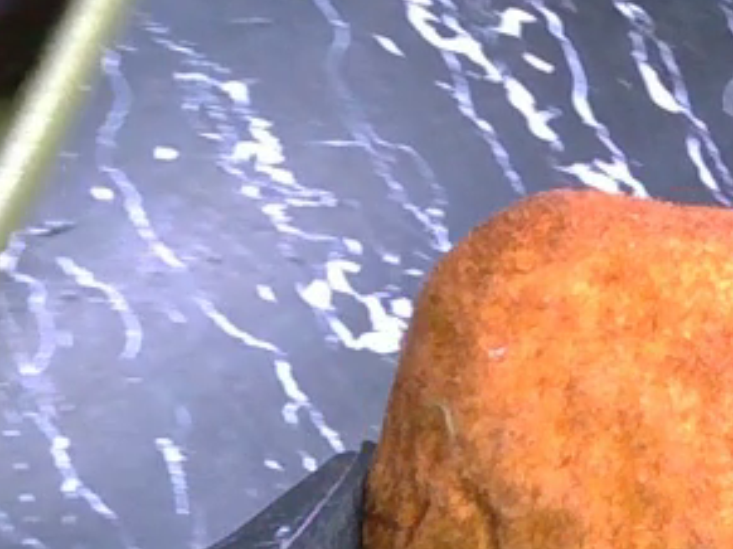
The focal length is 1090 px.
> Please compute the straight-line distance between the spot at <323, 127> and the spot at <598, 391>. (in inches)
13.4
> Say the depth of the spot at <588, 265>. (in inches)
4.4
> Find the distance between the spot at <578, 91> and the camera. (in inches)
19.0
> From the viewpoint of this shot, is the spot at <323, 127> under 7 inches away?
nope
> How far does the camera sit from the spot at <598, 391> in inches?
4.1
